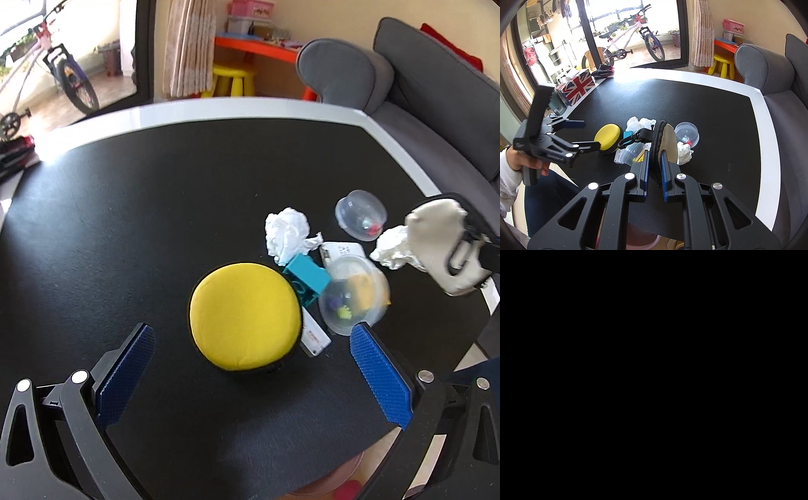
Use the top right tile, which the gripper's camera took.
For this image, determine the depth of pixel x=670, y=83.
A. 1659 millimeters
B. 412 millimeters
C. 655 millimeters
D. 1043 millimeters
B.
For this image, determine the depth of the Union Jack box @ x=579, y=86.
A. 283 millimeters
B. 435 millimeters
B.
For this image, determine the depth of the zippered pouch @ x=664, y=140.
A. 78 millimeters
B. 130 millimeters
B.
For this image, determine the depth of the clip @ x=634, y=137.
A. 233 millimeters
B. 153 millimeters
B.
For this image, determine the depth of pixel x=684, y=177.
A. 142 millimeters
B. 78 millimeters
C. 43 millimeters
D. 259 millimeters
B.
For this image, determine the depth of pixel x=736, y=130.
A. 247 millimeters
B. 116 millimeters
A.
